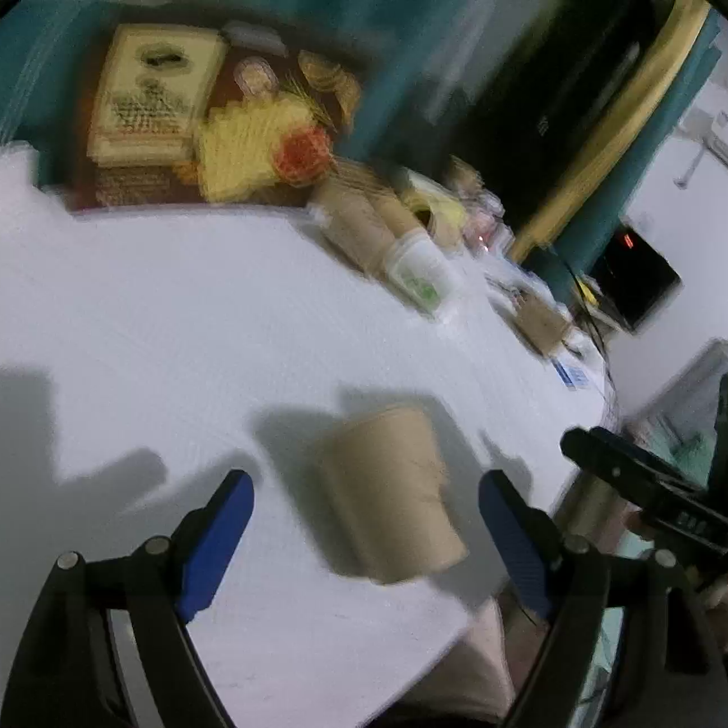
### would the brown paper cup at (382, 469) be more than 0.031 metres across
yes

